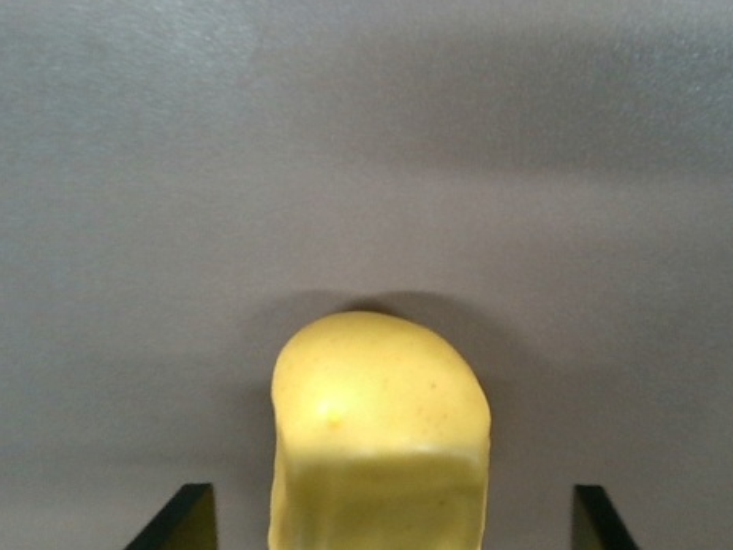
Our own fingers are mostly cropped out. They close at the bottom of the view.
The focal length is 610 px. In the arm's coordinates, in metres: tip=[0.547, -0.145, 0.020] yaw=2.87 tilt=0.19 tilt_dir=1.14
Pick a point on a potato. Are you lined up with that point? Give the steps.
Potato: at (381, 406)
Where the gripper would land: (394, 525)
Offset right in the picture ≈ 0.001 m
Offset up in the picture ≈ 0.044 m
Picture right, in the arm's axes = (cos(yaw), sin(yaw)) = (cos(2.87), sin(2.87)) = (-0.963, 0.268)
Picture up, in the arm's axes = (-sin(yaw), cos(yaw)) = (-0.268, -0.963)
Move = offset right · picture right + offset up · picture up = 0.001 · (-0.963, 0.268) + 0.044 · (-0.268, -0.963) = (-0.013, -0.042) m
Target = tip + move = (0.547, -0.145) + (-0.013, -0.042) = (0.534, -0.187) m
Distance to move = √((-0.013)² + (-0.042)²) = 0.044 m
Lined up (within 0.02 m)? 0.044 ≥ 0.02, so no
